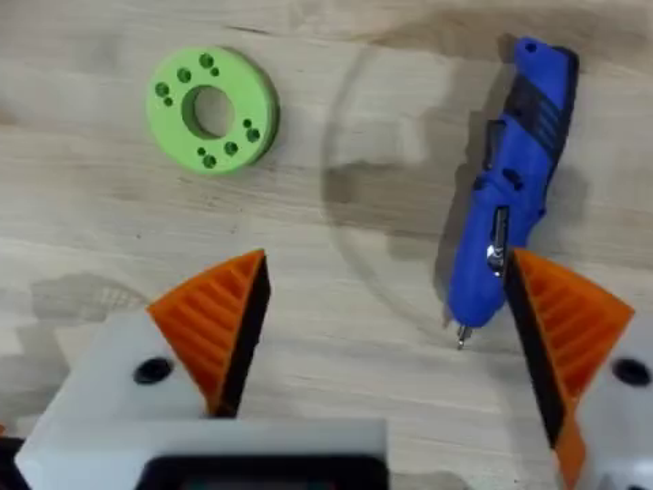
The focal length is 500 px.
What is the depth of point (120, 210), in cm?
39.4
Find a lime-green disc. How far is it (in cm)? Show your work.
Location: (199, 68)
Edges: (147, 110), (278, 110)
Span in the image = 278 - 147 = 131 px
Real span ≈ 9.2 cm
Depth = focal length × real span / span in the image = 500 × 9.2 / 131 = 35.1 cm
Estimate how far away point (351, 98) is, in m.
0.362
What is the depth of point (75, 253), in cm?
40.7
